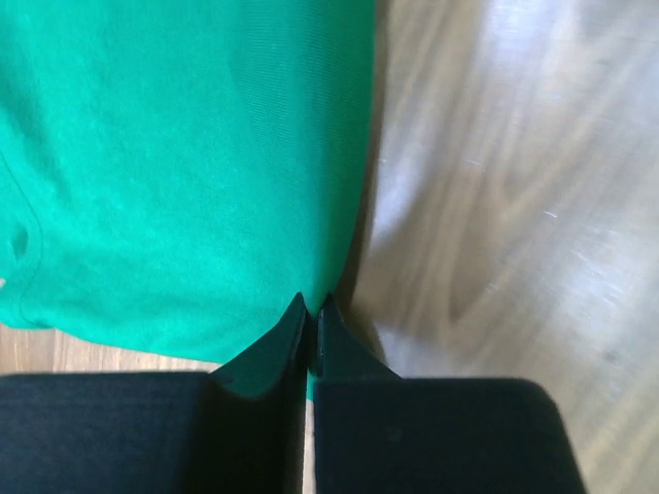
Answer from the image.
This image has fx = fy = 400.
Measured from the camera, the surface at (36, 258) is 222 millimetres away.
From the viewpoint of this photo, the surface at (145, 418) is 31 millimetres away.
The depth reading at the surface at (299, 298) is 136 millimetres.
